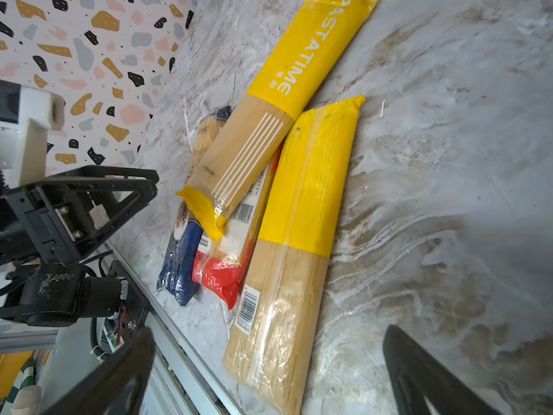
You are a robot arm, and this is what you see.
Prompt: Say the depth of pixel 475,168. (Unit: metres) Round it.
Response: About 0.17 m from the camera.

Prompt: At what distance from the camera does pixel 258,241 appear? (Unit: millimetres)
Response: 250 mm from the camera.

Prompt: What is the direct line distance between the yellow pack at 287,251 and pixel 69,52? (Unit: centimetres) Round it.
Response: That's roughly 71 cm.

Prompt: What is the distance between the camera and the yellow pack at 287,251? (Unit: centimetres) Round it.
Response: The depth is 22 cm.

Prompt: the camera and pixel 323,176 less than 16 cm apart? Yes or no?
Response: No

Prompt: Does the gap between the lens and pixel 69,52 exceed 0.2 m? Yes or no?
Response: Yes

